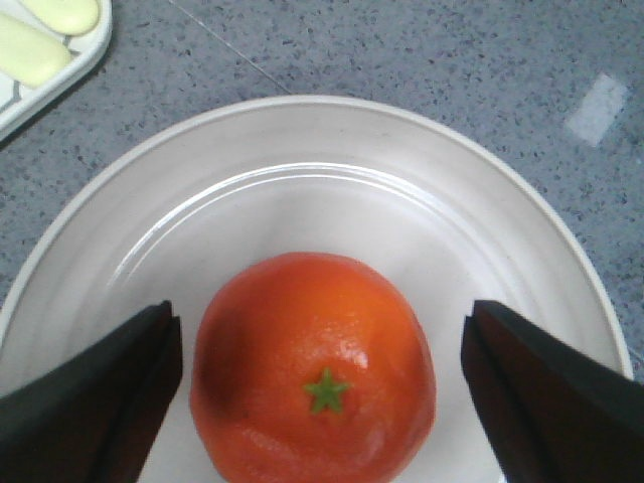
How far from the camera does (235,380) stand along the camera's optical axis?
11.9 cm

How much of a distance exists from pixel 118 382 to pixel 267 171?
116 millimetres

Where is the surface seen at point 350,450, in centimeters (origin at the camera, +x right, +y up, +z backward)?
(0.6, -5.4, -11.5)

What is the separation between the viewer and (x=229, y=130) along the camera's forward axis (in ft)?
0.58

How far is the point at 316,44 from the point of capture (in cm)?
22.0

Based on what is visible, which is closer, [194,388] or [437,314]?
[194,388]

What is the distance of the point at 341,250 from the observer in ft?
0.63

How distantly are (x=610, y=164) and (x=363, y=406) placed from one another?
0.17 metres

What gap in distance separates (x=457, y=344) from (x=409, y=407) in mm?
70

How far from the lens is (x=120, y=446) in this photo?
0.09m

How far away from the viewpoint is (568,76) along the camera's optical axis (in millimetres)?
230

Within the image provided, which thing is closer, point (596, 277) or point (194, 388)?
point (194, 388)

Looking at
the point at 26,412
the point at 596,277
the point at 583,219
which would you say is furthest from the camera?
the point at 583,219

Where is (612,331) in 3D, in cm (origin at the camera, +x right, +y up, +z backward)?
(9.7, -3.8, -16.7)

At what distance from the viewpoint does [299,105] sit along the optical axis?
179mm

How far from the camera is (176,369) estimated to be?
114mm

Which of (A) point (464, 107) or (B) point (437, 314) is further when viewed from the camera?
(A) point (464, 107)

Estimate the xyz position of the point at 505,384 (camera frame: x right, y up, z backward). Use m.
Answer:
(0.035, -0.032, -0.095)

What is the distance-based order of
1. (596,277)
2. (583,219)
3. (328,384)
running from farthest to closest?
(583,219) > (596,277) > (328,384)

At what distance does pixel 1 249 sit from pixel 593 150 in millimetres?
241

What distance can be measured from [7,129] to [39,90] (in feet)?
0.06

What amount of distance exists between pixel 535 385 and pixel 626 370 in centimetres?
10.4

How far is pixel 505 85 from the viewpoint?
8.84 inches
